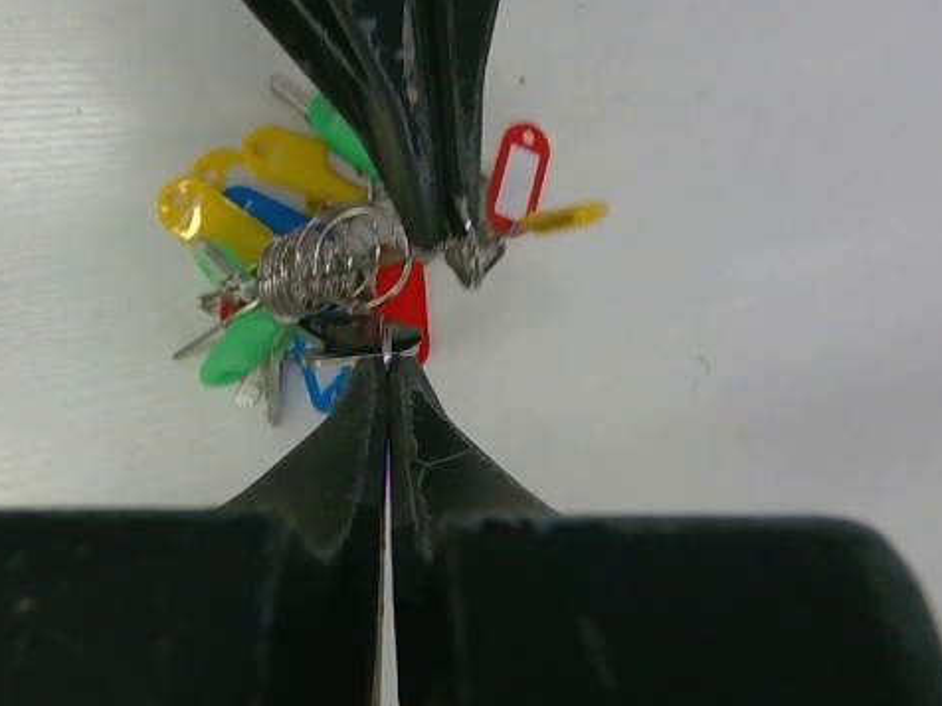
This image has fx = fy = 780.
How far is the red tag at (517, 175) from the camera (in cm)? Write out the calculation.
Real size ≈ 4.7 cm
Endpoints: (506, 230), (529, 124)
Size in the image = √((529 - 506)² + (230 - 124)²) = 108 px
Distance from the camera = focal length × real size / size in the image = 780 × 4.7 / 108 = 33.9 cm
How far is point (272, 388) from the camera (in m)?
0.28
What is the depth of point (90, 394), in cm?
26.4
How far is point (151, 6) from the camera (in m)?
0.27
